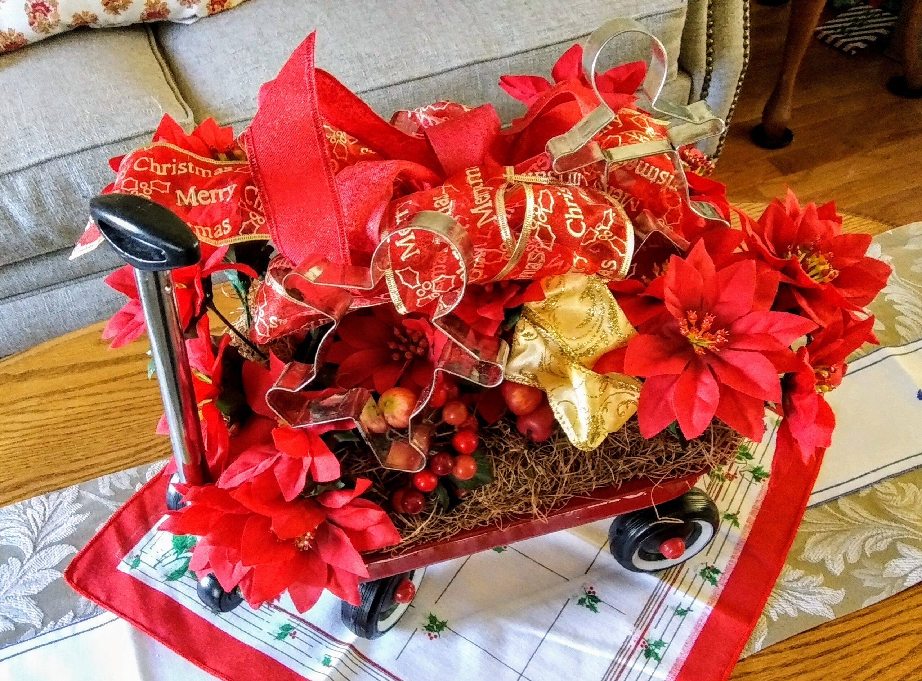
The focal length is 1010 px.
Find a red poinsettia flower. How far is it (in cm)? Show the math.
Pixel: (283, 542)
Opposite edges: (161, 527), (399, 540)
Span in pixels = sqrt((399 - 161)**2 + (540 - 527)**2) = 238 px
Physical span ~ 13.8 cm
Distance = focal length * physical span / span in pixels = 1010 * 13.8 / 238 = 58.6 cm
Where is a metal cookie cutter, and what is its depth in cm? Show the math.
Pixel: (341, 298)
Opposite edges: (317, 425), (463, 228)
Span in pixels = sqrt((463 - 317)**2 + (425 - 228)**2) = 245 px
Physical span ~ 14.2 cm
Distance = focal length * physical span / span in pixels = 1010 * 14.2 / 245 = 58.5 cm
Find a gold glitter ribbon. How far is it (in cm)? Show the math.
Pixel: (573, 354)
Opposite edges: (554, 276), (596, 446)
Span in pixels = sqrt((596 - 554)**2 + (446 - 276)**2) = 175 px
Physical span ~ 10.4 cm
Distance = focal length * physical span / span in pixels = 1010 * 10.4 / 175 = 60.0 cm
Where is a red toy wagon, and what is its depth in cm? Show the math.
Pixel: (394, 576)
Opposite edges: (95, 221), (653, 571)
Span in pixels = sqrt((653 - 95)**2 + (571 - 221)**2) = 659 px
Physical span ~ 42.7 cm
Distance = focal length * physical span / span in pixels = 1010 * 42.7 / 659 = 65.4 cm
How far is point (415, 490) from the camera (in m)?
0.621
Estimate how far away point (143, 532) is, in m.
0.760
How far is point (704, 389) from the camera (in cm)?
56.5
